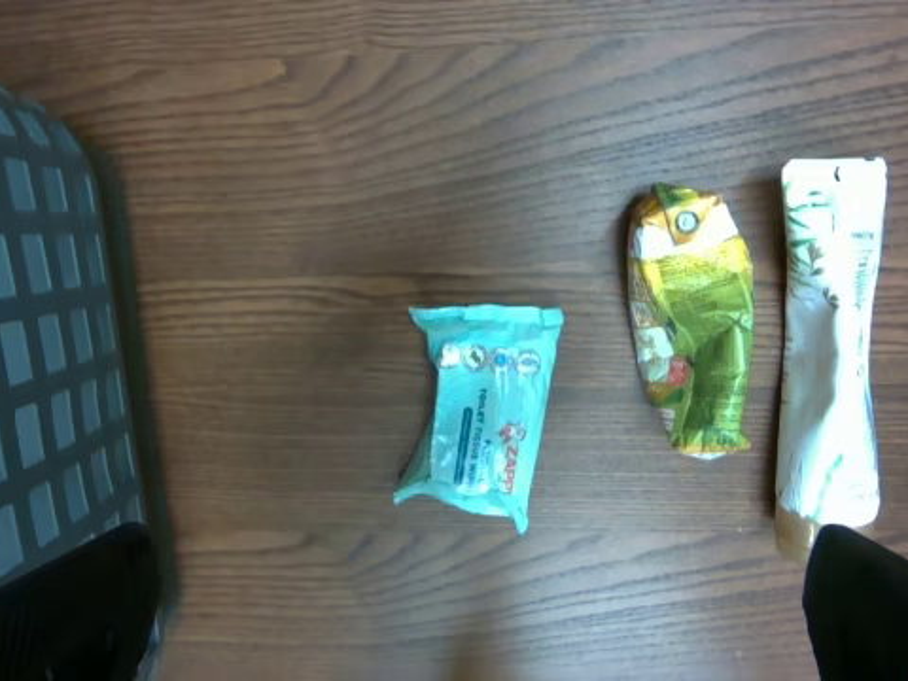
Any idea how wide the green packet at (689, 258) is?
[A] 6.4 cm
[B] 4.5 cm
[A]
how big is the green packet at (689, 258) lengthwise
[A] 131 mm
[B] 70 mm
[A]
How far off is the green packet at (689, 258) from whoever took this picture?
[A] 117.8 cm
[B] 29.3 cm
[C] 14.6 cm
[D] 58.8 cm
[B]
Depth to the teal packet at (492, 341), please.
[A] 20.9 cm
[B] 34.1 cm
[B]
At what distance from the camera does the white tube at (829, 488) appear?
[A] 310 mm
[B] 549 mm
[A]
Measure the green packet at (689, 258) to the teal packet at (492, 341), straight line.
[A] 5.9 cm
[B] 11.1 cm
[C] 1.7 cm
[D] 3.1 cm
[B]
